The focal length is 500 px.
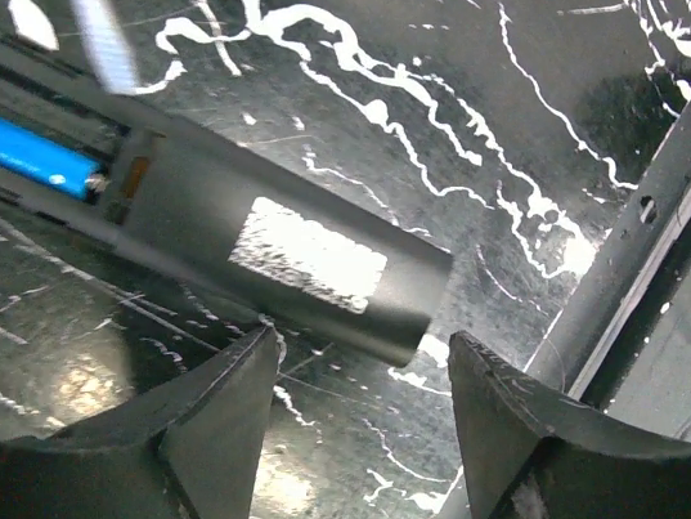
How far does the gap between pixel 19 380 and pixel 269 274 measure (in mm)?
72

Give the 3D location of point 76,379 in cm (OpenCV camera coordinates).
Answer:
(-7.4, 3.3, 13.8)

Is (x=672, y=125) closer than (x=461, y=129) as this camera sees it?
No

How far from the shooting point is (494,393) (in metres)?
0.094

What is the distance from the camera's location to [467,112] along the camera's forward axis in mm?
169

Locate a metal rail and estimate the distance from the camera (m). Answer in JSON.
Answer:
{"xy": [672, 220], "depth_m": 0.210}

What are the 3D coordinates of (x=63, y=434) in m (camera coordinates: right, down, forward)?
(-0.040, 0.025, 0.071)

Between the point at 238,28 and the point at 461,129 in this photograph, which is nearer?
the point at 238,28

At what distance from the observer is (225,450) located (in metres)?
0.099

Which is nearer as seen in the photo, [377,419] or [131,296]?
[131,296]

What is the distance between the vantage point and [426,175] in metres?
0.166

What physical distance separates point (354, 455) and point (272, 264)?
2.91 inches

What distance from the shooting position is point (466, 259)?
0.173 meters

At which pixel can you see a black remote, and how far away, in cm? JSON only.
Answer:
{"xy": [286, 246], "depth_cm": 13.8}

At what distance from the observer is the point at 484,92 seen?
0.557 ft

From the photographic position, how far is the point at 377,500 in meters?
0.170

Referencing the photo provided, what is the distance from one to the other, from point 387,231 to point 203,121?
61mm

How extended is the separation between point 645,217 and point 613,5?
0.269ft

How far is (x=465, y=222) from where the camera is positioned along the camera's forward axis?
0.563ft
